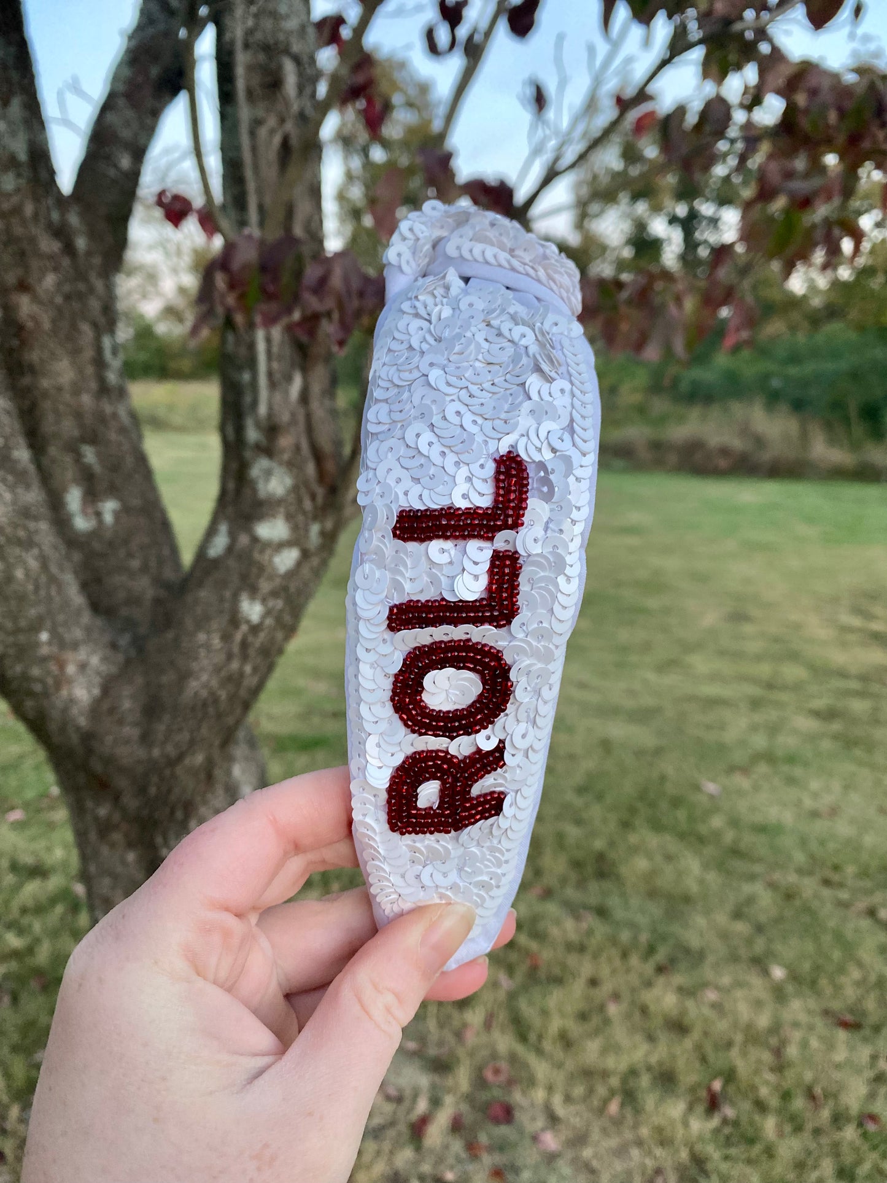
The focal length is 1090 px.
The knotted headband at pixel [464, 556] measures 55 mm across.
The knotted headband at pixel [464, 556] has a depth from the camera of 262 mm.
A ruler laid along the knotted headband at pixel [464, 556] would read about 185 mm.
